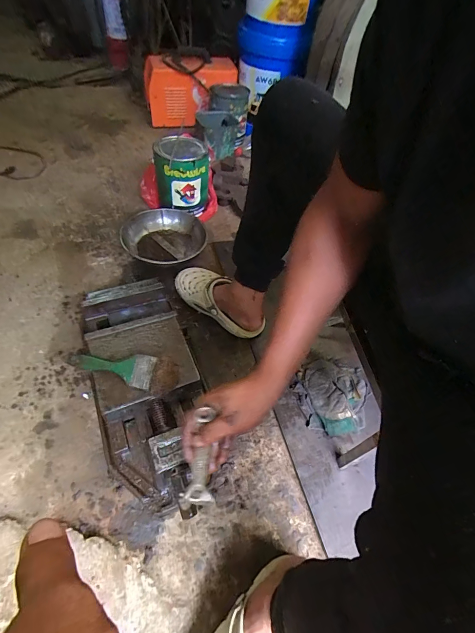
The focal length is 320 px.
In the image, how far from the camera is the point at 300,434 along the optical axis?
0.652 m

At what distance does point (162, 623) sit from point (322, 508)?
30.3cm

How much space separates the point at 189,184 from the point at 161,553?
93.5cm

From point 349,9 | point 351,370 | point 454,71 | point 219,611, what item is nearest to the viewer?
point 454,71

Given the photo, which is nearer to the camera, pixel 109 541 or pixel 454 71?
pixel 454 71

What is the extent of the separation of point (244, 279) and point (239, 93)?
1.054 metres

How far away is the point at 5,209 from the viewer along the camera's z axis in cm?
111.5

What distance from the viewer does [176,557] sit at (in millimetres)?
521

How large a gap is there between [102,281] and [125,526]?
62.6 cm

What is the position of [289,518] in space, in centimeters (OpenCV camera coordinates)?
(9.4, 36.4, 56.9)

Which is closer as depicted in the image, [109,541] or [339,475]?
[109,541]

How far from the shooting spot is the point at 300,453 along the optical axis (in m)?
0.628

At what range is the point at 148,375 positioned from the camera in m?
0.556

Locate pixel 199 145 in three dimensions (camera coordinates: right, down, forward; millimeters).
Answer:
(-121, -542, 1000)

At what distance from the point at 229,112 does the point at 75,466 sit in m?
1.348

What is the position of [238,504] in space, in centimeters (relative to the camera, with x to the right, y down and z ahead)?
(0.2, 34.1, 57.3)

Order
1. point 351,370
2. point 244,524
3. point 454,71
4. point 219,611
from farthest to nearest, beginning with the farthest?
point 351,370, point 244,524, point 219,611, point 454,71

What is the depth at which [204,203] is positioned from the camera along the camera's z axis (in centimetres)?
109.0

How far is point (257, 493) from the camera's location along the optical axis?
0.585m

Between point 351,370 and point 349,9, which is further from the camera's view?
point 349,9

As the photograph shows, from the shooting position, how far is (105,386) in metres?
0.558

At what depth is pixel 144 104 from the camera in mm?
1778
